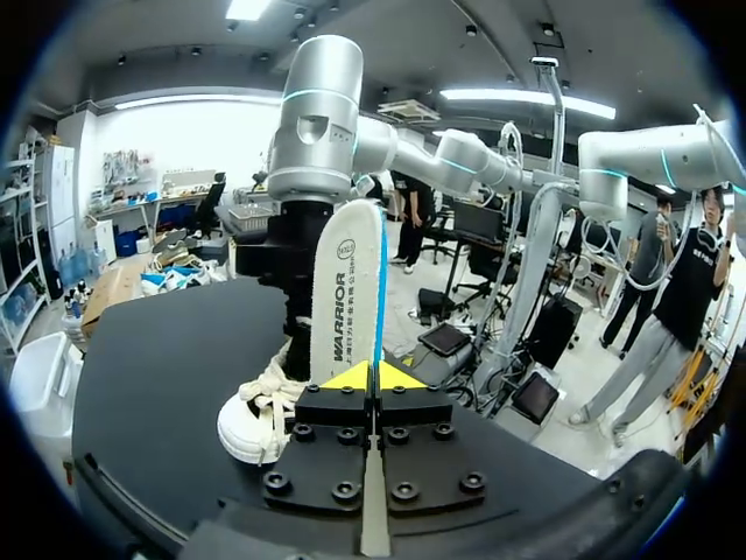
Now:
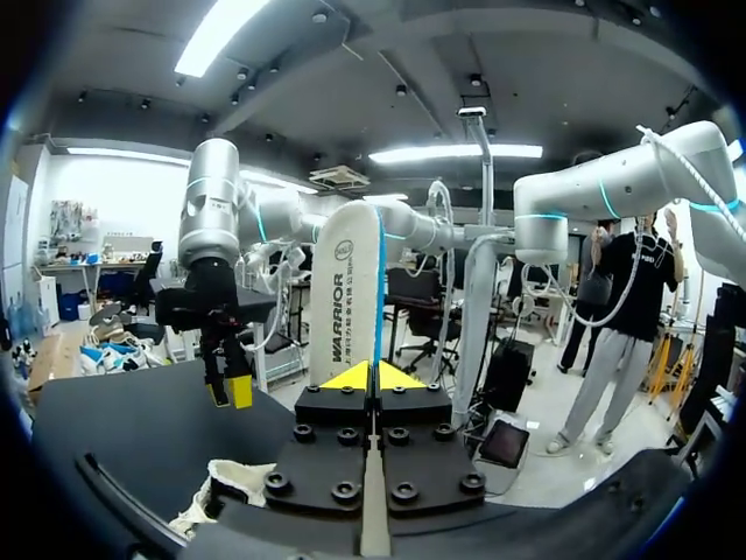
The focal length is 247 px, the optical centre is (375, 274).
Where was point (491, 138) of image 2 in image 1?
[564, 89]
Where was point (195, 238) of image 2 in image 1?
moved
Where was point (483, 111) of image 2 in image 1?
[555, 62]
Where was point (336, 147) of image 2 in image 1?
[404, 82]
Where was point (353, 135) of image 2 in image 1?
[422, 71]
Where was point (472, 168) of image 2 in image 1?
[545, 116]
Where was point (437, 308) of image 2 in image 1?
[499, 249]
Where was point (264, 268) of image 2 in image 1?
hidden
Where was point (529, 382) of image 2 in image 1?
[571, 345]
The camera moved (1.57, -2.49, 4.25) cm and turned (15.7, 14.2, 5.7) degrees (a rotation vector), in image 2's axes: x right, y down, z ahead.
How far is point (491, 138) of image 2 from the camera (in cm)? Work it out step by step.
Same point in image 1: (564, 89)
Lens distortion: too large to triangulate
Depth ≈ 332.9 cm
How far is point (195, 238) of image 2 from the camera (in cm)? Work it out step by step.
Same point in image 1: it moved, so can't triangulate
Depth ≈ 25.5 cm
